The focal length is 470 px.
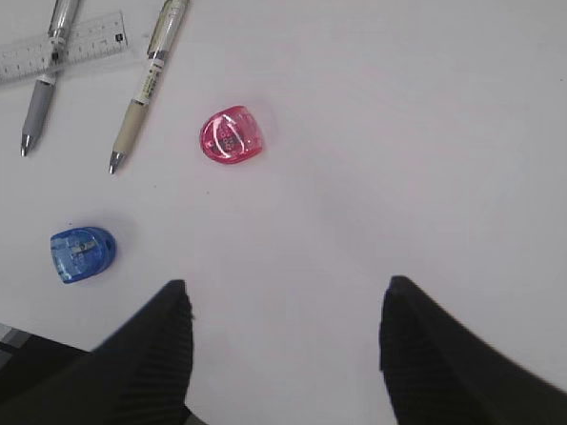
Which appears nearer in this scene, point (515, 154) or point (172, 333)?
point (172, 333)

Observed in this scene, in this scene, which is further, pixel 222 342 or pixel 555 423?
pixel 222 342

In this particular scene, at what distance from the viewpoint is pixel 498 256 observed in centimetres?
33.0

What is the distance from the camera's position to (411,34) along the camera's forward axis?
0.329 m

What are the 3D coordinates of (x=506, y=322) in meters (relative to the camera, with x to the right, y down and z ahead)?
(0.156, 0.077, 0.331)

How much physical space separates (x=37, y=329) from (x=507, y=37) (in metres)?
0.397

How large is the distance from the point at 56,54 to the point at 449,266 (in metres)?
0.317

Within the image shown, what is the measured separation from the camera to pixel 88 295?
0.348 m

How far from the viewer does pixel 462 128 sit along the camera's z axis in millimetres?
328

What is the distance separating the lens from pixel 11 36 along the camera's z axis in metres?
0.344

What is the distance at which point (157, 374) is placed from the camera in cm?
9.4

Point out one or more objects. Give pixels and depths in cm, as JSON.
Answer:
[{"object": "pink sharpener", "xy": [232, 134], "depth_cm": 32.2}]

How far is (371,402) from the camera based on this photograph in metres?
0.339

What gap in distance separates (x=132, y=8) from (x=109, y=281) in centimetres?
20.1

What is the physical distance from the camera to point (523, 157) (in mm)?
326

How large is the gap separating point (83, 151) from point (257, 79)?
5.45 inches

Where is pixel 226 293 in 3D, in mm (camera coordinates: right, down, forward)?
(-41, 59, 342)

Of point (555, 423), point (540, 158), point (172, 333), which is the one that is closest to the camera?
point (555, 423)
